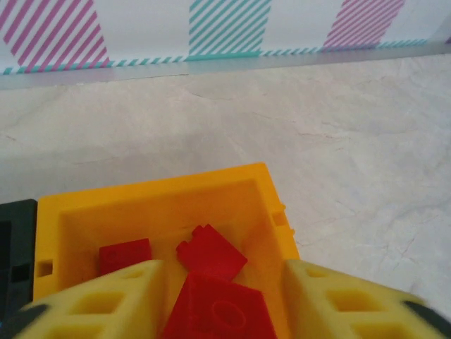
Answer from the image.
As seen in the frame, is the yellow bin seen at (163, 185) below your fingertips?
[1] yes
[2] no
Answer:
2
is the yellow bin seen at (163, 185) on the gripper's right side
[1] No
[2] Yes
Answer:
1
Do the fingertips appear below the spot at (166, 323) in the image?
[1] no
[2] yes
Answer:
1
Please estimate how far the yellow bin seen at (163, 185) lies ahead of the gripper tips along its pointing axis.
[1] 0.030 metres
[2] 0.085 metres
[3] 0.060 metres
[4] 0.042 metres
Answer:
3
